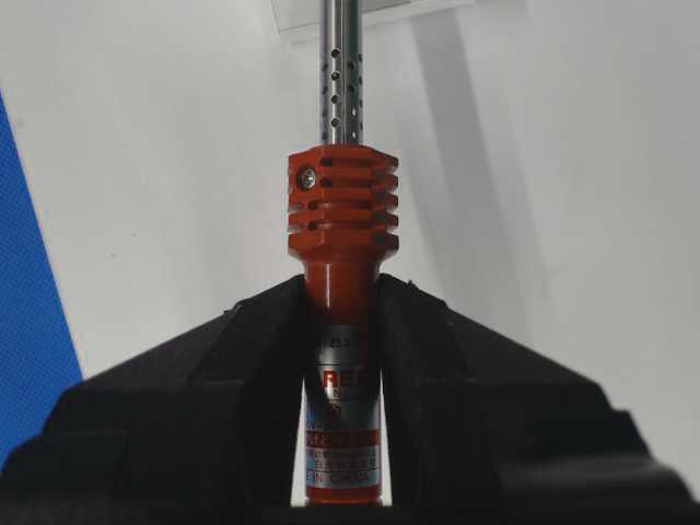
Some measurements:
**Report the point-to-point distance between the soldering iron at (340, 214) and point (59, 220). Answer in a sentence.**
The distance is about 112 mm.

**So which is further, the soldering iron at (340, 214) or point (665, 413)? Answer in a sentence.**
Point (665, 413) is further away.

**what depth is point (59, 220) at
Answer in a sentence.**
That's 217 mm.

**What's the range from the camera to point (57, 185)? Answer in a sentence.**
I'd estimate 216 mm.

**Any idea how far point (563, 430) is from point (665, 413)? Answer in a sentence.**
I'd say 165 mm.

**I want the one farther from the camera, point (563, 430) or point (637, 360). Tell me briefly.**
Point (637, 360), I'd say.

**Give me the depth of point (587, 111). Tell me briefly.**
Maybe 210 mm.

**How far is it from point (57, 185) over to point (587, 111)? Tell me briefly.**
About 161 mm apart.

